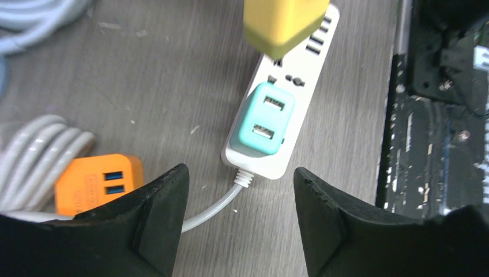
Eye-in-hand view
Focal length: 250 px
On the horizontal axis of the image, the teal plug at x=259, y=134 is positioned relative to the gripper on the right.
The answer for where the teal plug at x=259, y=134 is vertically in the image relative to the yellow plug at x=281, y=21 is down.
Sliding the white socket strip at x=303, y=60 over to the teal plug at x=259, y=134 would move it in the image in this vertical direction: down.
the depth move for the white socket strip at x=303, y=60 to reach the yellow plug at x=281, y=21, relative to the camera, is closer
